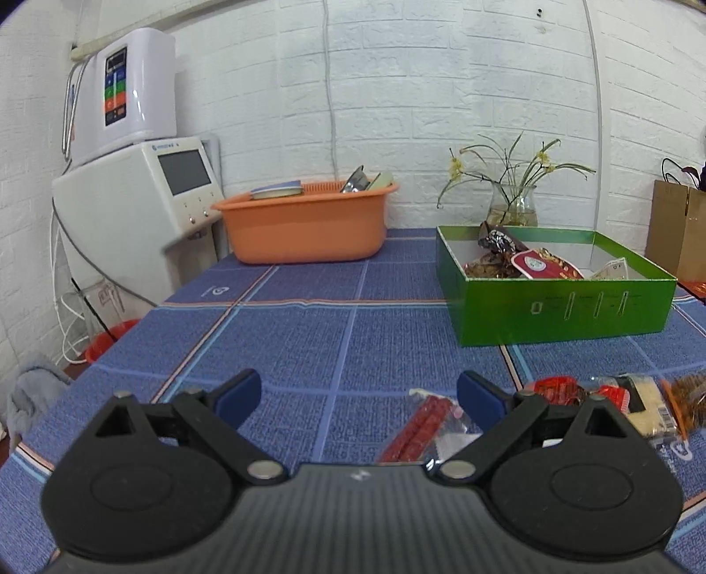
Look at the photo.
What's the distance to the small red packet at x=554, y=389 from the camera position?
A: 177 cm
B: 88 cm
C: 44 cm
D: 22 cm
D
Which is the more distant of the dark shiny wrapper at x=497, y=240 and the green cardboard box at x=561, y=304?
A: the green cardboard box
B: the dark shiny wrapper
B
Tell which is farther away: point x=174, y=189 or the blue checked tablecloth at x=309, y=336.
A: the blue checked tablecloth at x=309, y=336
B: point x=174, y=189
B
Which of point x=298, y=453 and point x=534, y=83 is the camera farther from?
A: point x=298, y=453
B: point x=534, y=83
B
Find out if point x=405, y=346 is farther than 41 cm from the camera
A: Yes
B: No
B
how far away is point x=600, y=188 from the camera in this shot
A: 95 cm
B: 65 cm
B
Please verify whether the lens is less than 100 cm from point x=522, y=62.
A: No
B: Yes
B
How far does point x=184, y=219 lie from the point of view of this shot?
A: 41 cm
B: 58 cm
B
